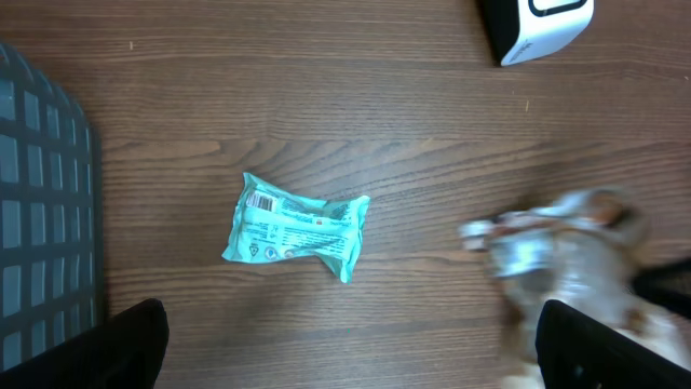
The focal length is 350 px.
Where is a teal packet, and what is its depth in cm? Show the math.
Location: (288, 226)
Endpoints: (234, 216), (361, 240)
Apparent size = √((361 - 234)² + (240 - 216)²) = 129 px
Actual size ≈ 12.3 cm
Depth = focal length × actual size / apparent size = 350 × 12.3 / 129 = 33.4 cm
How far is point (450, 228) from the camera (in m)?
0.383
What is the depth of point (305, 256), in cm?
35.5
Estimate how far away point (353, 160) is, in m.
0.371
